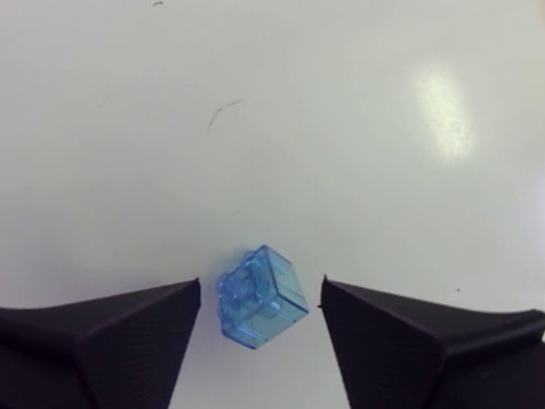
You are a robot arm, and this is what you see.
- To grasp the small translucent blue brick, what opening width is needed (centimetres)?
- About 4.1 cm
